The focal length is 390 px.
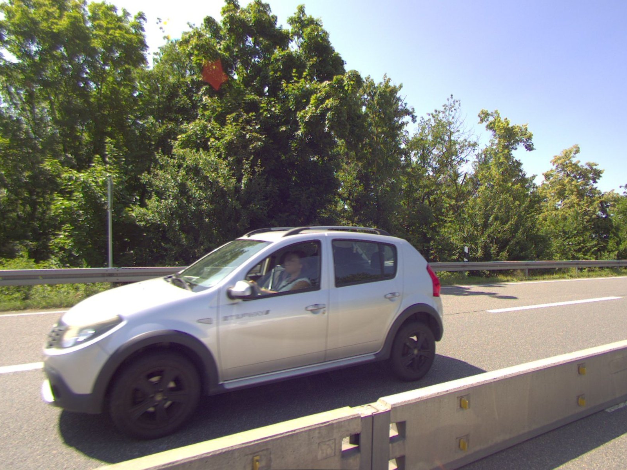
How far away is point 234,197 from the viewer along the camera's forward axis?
13.7 meters

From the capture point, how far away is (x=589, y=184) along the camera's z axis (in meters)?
29.8

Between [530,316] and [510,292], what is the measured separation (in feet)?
12.4

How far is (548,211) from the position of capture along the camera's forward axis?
98.3ft

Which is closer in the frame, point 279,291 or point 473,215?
point 279,291

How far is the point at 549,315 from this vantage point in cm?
794

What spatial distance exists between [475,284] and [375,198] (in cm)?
1348

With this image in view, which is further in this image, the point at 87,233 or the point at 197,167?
the point at 197,167

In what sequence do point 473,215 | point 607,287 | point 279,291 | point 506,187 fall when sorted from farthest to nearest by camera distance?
1. point 506,187
2. point 473,215
3. point 607,287
4. point 279,291

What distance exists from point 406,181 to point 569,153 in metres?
13.1

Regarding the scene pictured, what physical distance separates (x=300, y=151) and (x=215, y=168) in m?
3.21

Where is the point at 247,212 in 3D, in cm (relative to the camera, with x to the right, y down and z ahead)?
(-233, -77, 1366)

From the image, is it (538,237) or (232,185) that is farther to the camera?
(538,237)

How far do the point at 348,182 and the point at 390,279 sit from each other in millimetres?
21812

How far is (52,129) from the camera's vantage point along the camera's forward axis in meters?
17.8

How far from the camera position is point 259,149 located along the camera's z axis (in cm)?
1471

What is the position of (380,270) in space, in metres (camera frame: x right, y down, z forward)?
(0.78, 0.39, 4.50)

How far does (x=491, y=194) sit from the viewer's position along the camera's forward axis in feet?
71.9

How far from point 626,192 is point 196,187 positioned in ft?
128

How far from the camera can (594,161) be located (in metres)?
30.5

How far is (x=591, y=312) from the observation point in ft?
26.6

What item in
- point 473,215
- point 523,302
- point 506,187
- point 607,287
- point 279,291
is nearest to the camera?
point 279,291

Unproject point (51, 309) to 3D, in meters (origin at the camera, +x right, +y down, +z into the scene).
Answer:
(-5.06, 1.38, 7.47)
